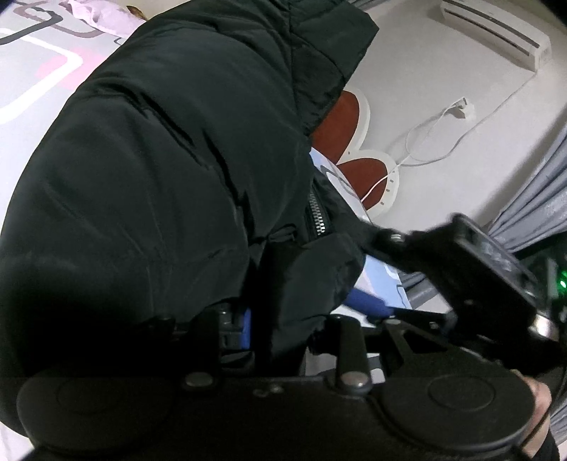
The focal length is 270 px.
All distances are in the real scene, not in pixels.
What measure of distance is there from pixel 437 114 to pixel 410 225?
2.199 ft

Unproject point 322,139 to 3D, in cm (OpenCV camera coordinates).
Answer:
(24.9, -63.9, 150.4)

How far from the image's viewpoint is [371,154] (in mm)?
1306

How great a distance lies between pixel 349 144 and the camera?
1396mm

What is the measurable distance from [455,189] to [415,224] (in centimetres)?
28.0

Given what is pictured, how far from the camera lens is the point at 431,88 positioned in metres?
1.177

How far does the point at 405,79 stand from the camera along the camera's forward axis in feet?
4.231

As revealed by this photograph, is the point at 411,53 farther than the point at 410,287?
Yes

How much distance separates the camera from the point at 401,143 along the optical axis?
50.12 inches

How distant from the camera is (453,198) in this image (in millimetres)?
1069

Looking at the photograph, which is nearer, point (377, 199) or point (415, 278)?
point (415, 278)

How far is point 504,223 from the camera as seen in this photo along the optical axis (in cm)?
80.3

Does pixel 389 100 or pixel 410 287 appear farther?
pixel 389 100

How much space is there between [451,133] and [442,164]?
0.196m

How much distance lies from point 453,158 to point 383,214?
0.487 metres

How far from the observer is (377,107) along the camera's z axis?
1391 mm

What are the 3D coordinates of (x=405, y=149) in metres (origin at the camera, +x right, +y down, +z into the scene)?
(0.669, -0.512, 1.253)
